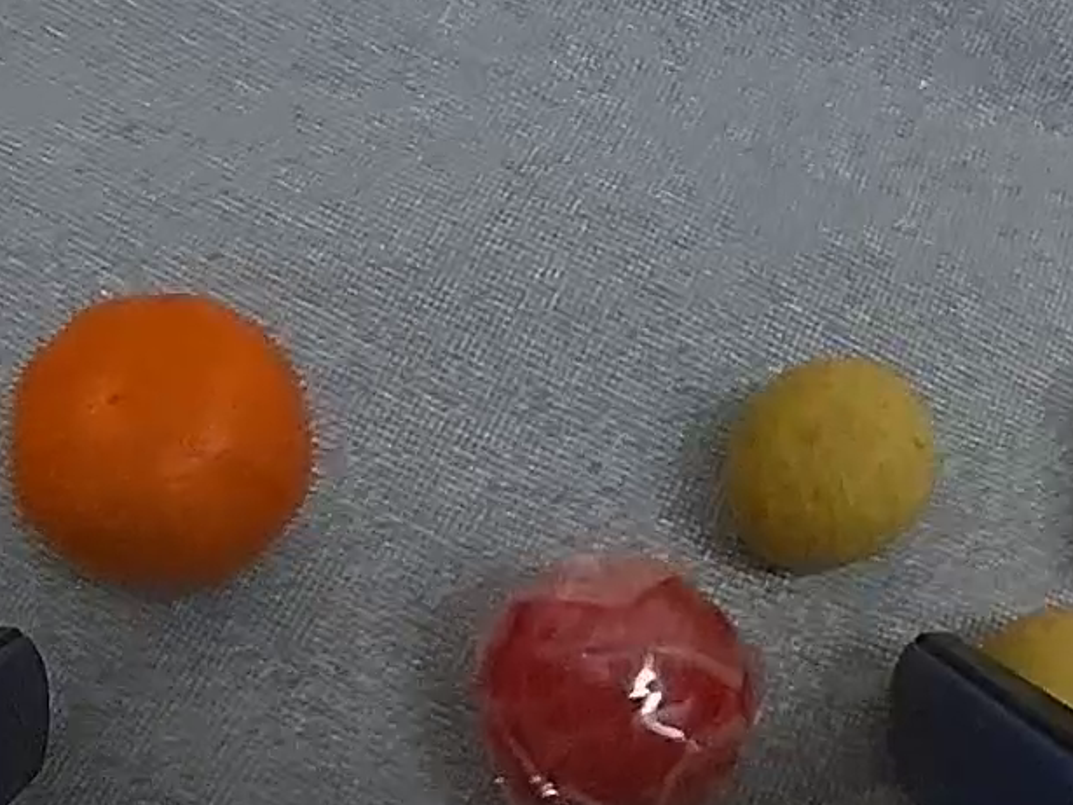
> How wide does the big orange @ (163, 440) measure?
approx. 3.8 cm
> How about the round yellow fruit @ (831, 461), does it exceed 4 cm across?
no
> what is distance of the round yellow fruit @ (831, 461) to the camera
approx. 15.0 cm
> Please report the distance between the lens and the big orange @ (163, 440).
approx. 14.5 cm
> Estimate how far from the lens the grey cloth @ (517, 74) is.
approx. 19.8 cm
